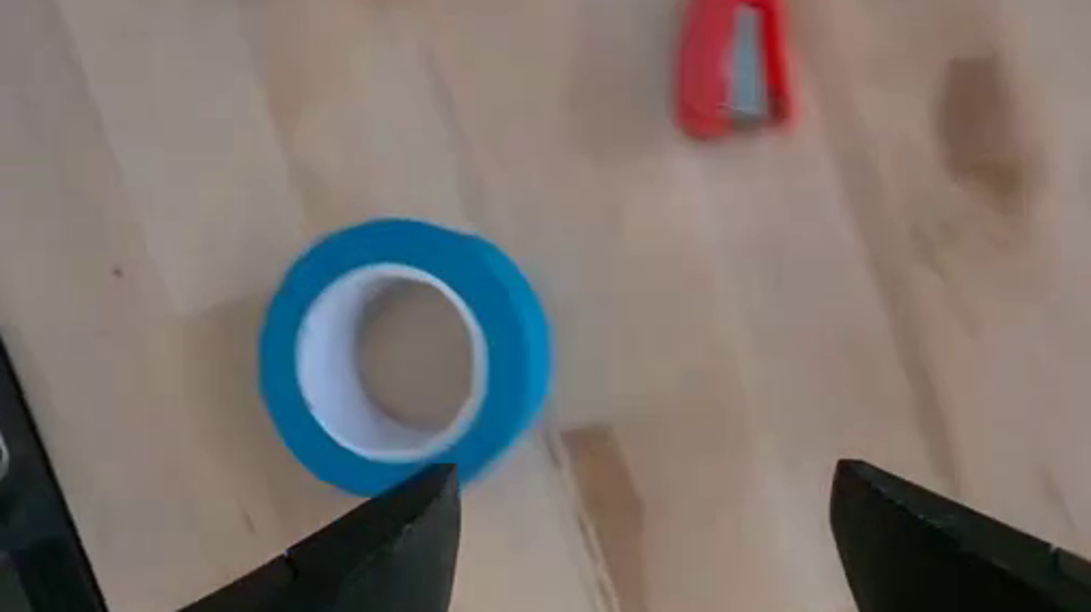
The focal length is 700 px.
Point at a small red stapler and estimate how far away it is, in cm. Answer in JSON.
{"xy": [729, 78], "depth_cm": 14.5}
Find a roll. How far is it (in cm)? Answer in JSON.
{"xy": [408, 356], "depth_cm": 17.8}
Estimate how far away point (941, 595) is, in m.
0.079
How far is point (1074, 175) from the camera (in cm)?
15.3
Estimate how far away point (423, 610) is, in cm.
8.8
